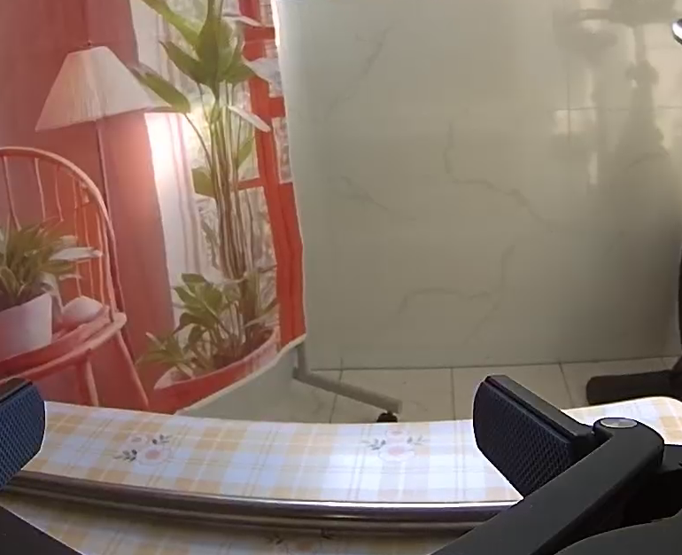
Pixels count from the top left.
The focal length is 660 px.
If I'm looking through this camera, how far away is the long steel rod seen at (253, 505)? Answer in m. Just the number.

0.586

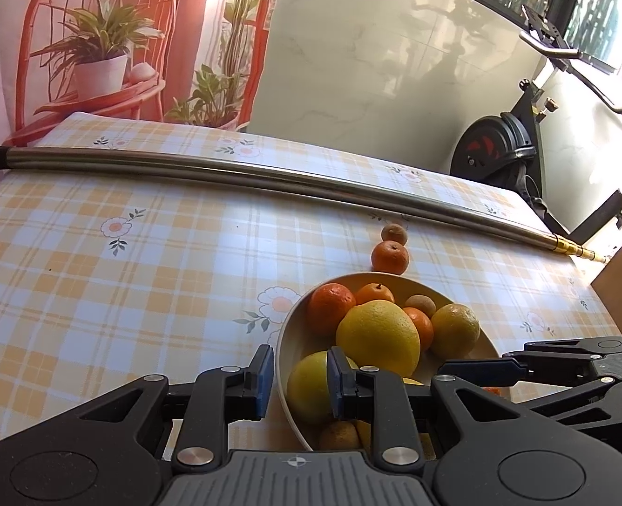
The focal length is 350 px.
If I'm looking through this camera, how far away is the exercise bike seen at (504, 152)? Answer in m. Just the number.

1.175

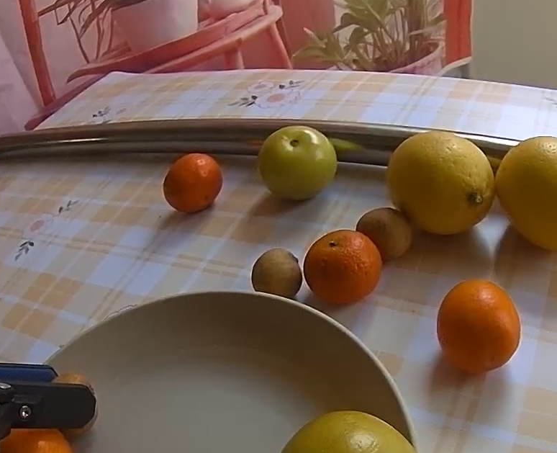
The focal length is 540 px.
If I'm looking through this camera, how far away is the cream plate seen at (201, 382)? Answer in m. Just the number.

0.242

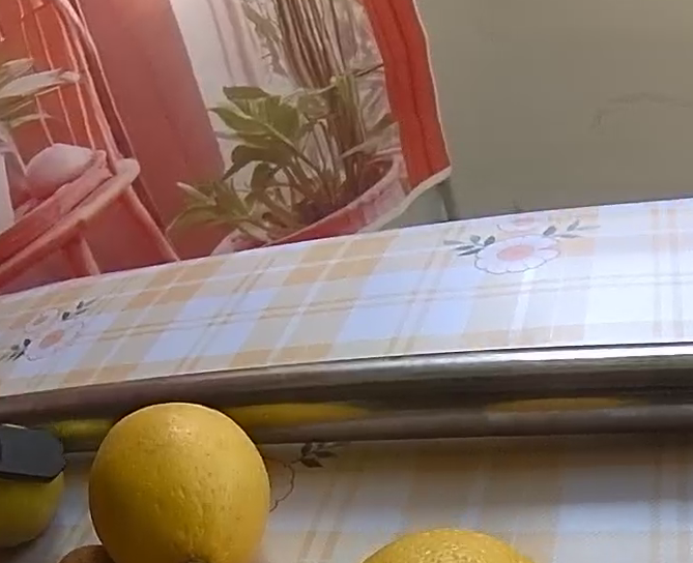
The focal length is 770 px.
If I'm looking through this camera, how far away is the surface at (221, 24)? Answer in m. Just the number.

0.945

